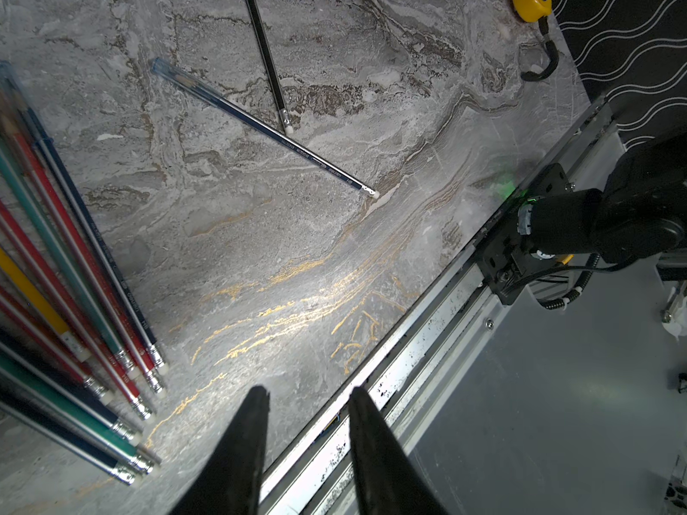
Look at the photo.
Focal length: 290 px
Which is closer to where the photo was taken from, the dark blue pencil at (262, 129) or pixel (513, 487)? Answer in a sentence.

For the dark blue pencil at (262, 129) versus pixel (513, 487), closer to the camera is the dark blue pencil at (262, 129).

